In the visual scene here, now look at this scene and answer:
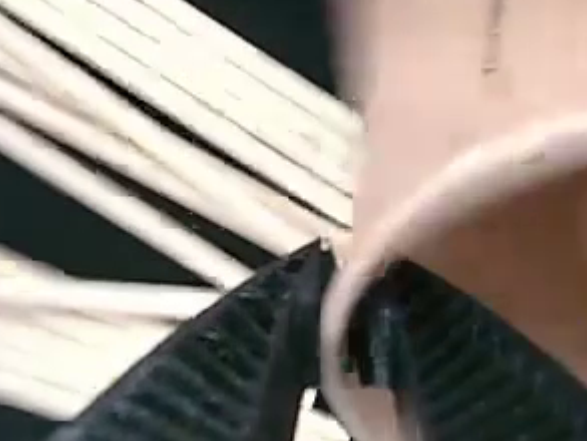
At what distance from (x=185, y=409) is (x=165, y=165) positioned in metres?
0.111

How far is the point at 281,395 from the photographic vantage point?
0.112 metres

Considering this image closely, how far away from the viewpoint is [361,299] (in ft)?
0.421

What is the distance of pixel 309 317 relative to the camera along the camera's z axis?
126 millimetres

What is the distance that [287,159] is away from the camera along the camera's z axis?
205 millimetres

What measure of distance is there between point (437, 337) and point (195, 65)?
4.38 inches

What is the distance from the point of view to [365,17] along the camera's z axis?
20.2cm

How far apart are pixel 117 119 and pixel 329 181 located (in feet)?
0.162

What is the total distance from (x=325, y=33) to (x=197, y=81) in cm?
3.1

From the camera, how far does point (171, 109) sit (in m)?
0.207

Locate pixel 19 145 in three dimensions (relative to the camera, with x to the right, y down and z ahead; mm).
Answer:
(-61, -17, 212)

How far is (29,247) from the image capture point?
0.214 meters

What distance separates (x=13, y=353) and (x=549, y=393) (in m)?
0.146

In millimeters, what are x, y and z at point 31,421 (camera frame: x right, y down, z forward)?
(-58, 45, 217)

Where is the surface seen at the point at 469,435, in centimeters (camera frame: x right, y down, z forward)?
(1.9, 2.3, 9.8)

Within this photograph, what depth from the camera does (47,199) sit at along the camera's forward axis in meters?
0.212

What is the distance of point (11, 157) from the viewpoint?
0.212 m
